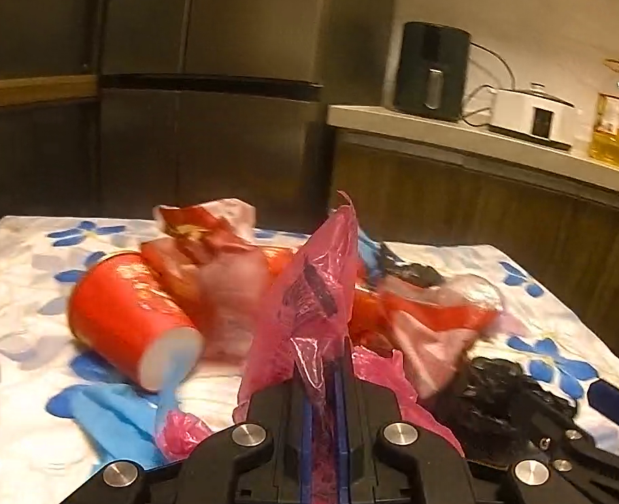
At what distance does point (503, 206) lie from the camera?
36.03 inches

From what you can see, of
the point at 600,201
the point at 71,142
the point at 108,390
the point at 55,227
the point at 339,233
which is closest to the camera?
the point at 339,233

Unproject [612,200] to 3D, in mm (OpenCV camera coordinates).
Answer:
(712, -121, 799)

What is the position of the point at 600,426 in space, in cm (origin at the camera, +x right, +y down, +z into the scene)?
(22.3, 13.6, 24.7)

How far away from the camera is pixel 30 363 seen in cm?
24.0

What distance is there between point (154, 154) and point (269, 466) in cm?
113.8

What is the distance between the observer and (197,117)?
3.271ft

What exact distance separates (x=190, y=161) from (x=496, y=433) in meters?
1.00

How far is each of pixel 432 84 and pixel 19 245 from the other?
1111 mm

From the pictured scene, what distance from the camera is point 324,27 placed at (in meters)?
0.85

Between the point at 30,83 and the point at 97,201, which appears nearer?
the point at 30,83

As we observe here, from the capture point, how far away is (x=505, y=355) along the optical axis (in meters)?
0.33

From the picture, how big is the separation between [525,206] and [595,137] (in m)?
0.49

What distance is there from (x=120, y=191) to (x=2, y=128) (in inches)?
16.77

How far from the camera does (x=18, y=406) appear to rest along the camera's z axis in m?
0.20

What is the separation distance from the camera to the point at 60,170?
46.07 inches

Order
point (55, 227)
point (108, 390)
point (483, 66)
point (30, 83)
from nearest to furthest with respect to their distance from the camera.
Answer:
point (108, 390), point (55, 227), point (30, 83), point (483, 66)

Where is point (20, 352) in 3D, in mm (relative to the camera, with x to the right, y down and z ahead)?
(-210, 72, 247)

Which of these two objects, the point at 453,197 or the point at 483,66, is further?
the point at 483,66

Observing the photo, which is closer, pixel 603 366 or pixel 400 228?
pixel 603 366

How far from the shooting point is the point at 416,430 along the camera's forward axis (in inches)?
3.12

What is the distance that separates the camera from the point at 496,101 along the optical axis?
1.10 meters

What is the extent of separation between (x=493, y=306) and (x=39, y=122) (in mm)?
1289
